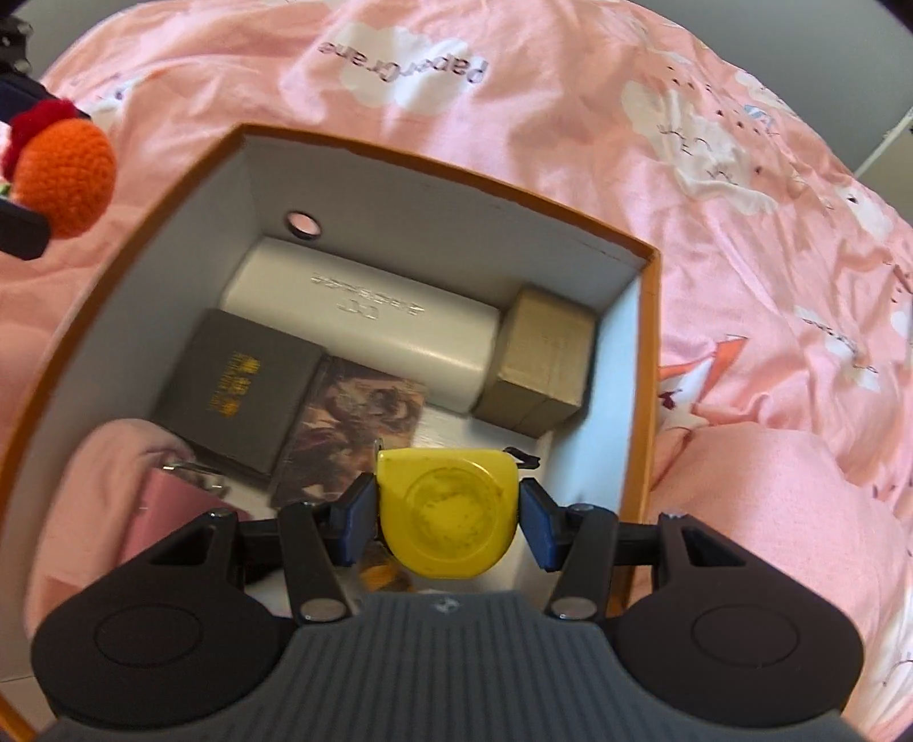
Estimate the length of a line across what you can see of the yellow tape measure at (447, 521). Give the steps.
Real size ≈ 4.3 cm
Edges: (447, 448), (447, 579)
Apparent size = 579 - 448 = 131 px
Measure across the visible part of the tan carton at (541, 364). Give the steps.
Real size ≈ 7.8 cm
Edges: (518, 432), (564, 298)
Apparent size = √((564 - 518)² + (432 - 298)²) = 142 px
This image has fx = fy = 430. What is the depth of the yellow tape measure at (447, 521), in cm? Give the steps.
Depth = focal length · real size / apparent size = 430 · 4.3 / 131 = 14.1 cm
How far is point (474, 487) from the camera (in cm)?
13.5
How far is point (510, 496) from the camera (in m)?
0.135
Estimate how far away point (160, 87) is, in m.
0.238
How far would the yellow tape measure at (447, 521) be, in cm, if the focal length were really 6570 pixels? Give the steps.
Depth = focal length · real size / apparent size = 6570 · 4.3 / 131 = 215.7 cm
